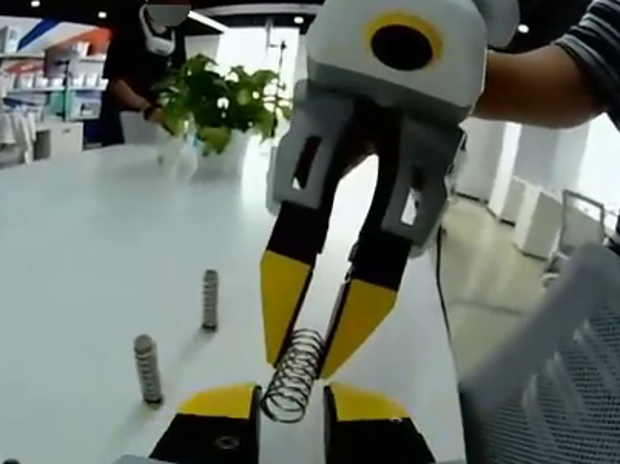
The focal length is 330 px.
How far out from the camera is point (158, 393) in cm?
18.4

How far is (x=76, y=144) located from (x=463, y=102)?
3331mm

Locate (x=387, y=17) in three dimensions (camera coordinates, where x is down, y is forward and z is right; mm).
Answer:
(-75, 94, 28)

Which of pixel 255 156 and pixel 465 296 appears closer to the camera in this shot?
pixel 255 156

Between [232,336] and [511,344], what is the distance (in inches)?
9.43

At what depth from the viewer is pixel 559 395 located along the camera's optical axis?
171mm

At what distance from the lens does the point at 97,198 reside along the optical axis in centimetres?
55.0

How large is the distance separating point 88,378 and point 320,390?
17.8 cm

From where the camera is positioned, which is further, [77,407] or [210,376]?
[210,376]

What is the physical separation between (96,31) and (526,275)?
663.1cm

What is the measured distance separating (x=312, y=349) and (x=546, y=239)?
4214 millimetres

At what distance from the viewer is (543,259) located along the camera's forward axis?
10.709 feet

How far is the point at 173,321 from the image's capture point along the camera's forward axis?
0.898 feet

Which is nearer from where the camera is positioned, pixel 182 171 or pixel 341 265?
pixel 341 265

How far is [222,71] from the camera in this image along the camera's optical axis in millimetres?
770

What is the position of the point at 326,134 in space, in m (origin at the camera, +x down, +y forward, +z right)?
(-0.044, 0.144, 0.007)

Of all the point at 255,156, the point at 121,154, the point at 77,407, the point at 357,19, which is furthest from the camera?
the point at 255,156

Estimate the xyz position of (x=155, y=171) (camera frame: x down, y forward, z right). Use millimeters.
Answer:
(-162, 796, -414)

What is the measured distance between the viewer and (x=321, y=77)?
13.9 cm

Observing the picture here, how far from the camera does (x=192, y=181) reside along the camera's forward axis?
74.4 centimetres

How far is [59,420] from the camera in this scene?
5.56 inches

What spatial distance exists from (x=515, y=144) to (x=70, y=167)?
5.248 m

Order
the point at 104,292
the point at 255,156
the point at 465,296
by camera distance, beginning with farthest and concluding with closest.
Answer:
1. the point at 465,296
2. the point at 255,156
3. the point at 104,292
